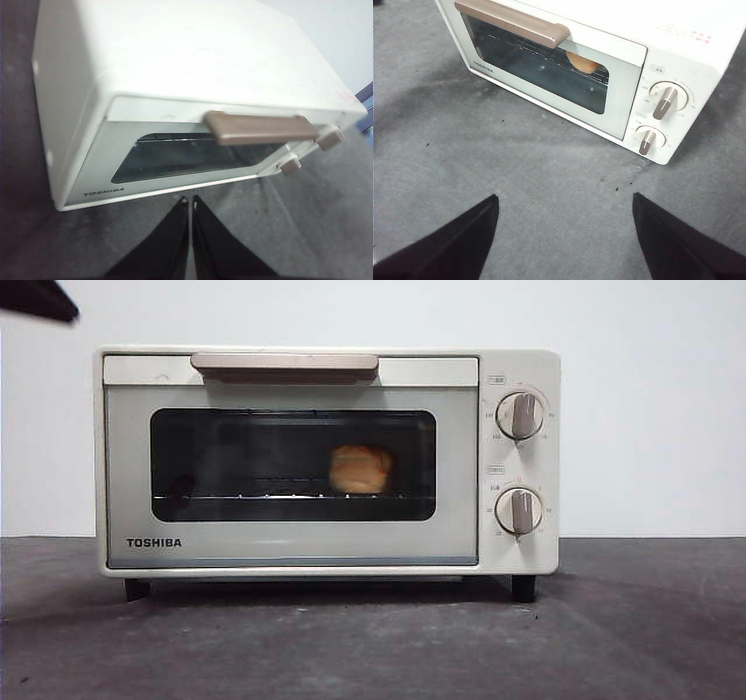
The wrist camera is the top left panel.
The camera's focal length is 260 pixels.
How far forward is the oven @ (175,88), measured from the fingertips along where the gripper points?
58 mm
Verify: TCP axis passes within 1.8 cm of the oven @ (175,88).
no
